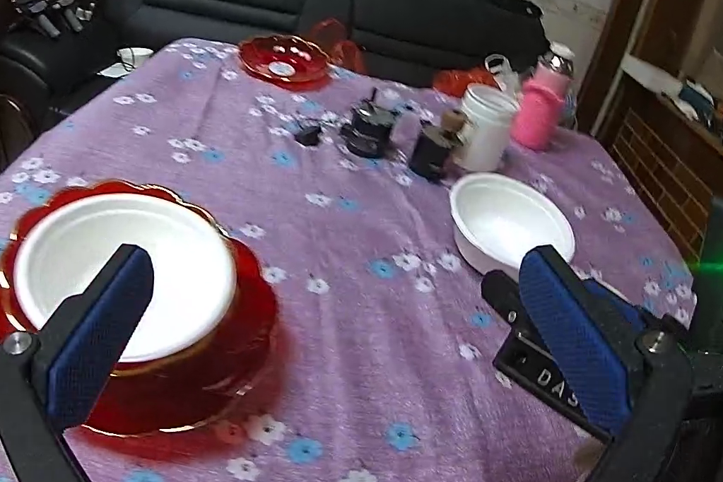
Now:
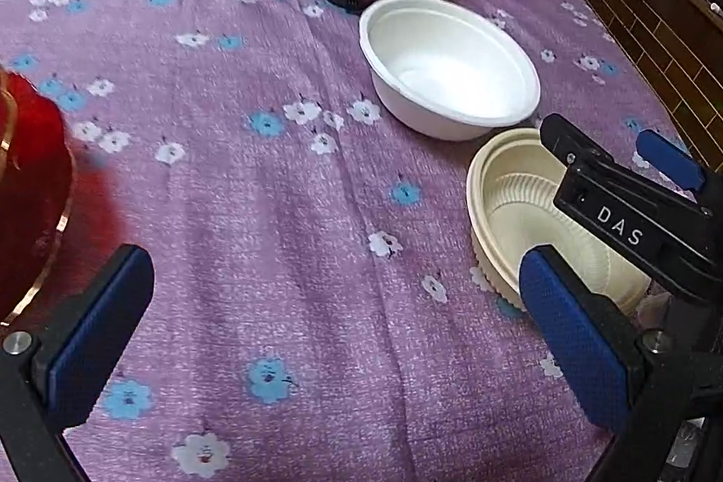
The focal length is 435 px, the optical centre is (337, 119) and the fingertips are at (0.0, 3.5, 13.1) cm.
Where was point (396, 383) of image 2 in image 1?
[482, 436]
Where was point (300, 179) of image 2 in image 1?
[411, 308]
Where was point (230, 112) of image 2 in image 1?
[355, 259]
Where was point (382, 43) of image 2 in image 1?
[464, 211]
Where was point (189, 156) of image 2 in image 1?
[332, 289]
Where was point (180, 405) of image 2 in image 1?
[343, 452]
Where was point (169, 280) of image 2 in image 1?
[329, 372]
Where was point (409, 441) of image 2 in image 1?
[491, 474]
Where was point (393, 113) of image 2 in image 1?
[470, 263]
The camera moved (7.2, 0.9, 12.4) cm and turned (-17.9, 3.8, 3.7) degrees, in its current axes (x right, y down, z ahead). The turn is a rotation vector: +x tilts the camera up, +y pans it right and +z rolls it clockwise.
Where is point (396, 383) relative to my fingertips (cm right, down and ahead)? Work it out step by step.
In image 1: (482, 436)
Lens distortion: too large to triangulate
Estimated depth: about 18.9 cm
Right of the camera: about 3.0 cm
Down from the camera: about 13.3 cm
From the fingertips = (right, down, depth) - fingertips = (3.0, 13.3, 18.9) - (0.0, 3.5, 13.1) = (3.0, 9.8, 5.8) cm
Would the fingertips close on that exact spot? no
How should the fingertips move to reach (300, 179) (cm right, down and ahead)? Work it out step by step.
In image 1: (411, 308)
Lens distortion: too large to triangulate
Estimated depth: about 27.7 cm
Right of the camera = (x - centre x) * depth / focal length = (300 - 337) * 27.7 / 435 = -2.4 cm
Down from the camera = (y - centre y) * depth / focal length = (179 - 119) * 27.7 / 435 = 3.8 cm
From the fingertips = (right, down, depth) - fingertips = (-2.4, 3.8, 27.7) - (0.0, 3.5, 13.1) = (-2.4, 0.3, 14.6) cm
Would the fingertips close on that exact spot? no
